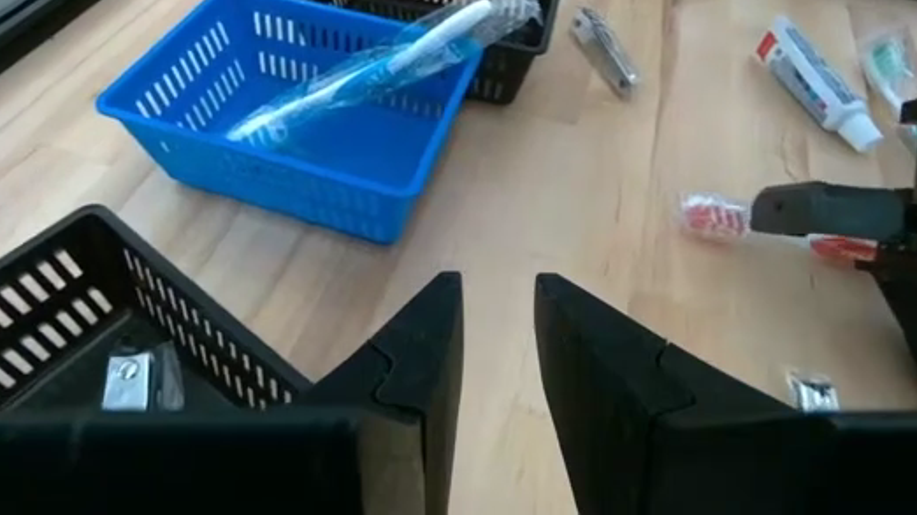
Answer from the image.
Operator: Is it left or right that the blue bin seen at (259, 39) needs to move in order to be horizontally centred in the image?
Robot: right
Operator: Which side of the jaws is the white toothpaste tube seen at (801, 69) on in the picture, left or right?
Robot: right
